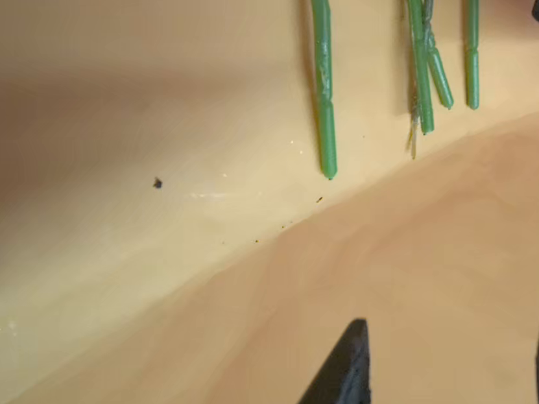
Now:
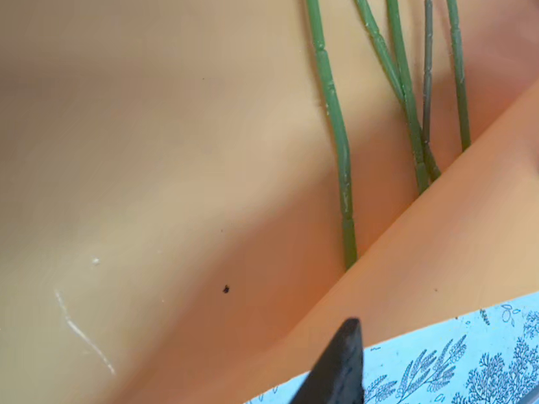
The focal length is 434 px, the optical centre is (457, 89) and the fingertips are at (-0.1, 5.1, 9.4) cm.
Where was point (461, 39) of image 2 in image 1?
out of view
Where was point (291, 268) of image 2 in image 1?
[249, 159]
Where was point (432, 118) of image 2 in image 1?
out of view
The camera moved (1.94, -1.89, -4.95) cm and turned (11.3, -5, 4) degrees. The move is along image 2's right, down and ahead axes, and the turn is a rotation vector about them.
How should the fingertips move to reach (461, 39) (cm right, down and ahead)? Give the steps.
In image 1: out of view, so can't triangulate
Estimated depth ≈ 25.5 cm
Right of the camera = (x − centre x) × depth ÷ focal length = (461 − 457) × 25.5 ÷ 434 = 0.2 cm
Down from the camera = (y − centre y) × depth ÷ focal length = (39 − 89) × 25.5 ÷ 434 = -2.9 cm
Offset = (right, down, depth) − fingertips = (0.2, -2.9, 25.5) − (-0.1, 5.1, 9.4) = (0.3, -8.0, 16.1) cm
Between the fingers? no
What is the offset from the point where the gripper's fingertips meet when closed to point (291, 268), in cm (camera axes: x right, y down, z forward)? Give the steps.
In image 1: (249, 159)
Lens distortion: small
Corrected for the turn = (249, 159) rotated by (-11.3, 5, -4) degrees = (292, 260)
Shift in y = 260 − 268 = -8 px, too small to triangulate
Estimated depth ≈ 19.0 cm
Right of the camera ≈ -7.2 cm
Down from the camera ≈ 7.3 cm
Offset = (right, down, depth) − fingertips = (-7.2, 7.3, 19.0) − (-0.1, 5.1, 9.4) = (-7.1, 2.2, 9.6) cm
Between the fingers? no
